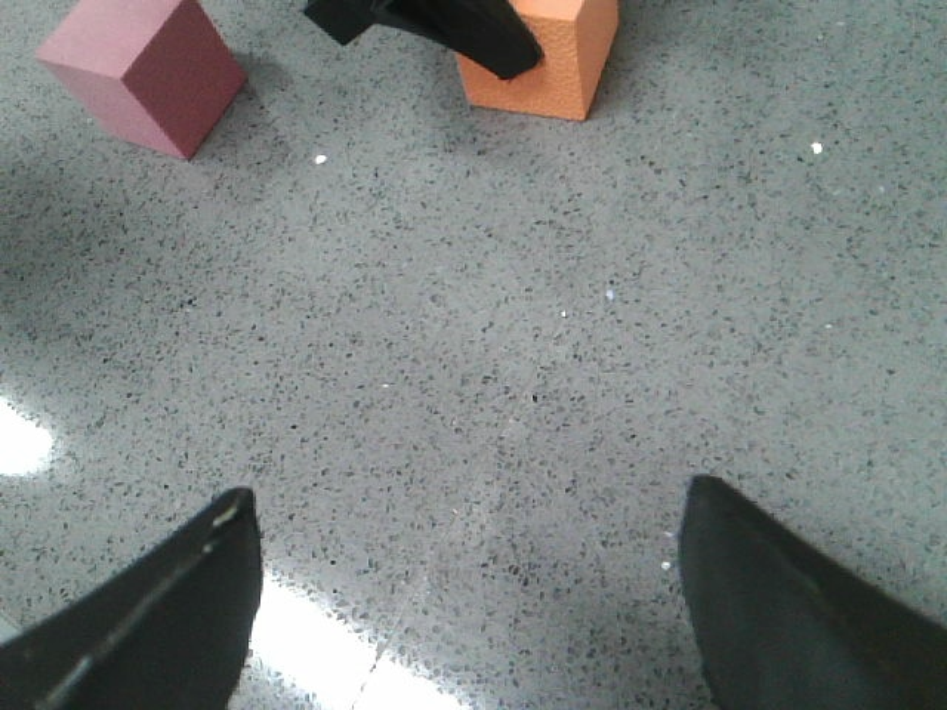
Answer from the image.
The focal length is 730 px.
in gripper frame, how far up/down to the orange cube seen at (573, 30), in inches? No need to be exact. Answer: up by 3 inches
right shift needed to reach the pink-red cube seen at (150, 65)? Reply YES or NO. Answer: NO
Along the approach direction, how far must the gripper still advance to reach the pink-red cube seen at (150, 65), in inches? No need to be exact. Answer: 11 inches
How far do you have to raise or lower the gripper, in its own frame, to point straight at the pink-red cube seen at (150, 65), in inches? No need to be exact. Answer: up by 3 inches
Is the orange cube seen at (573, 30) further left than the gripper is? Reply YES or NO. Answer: NO
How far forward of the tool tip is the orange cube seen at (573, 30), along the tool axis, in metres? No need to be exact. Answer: 0.23 metres
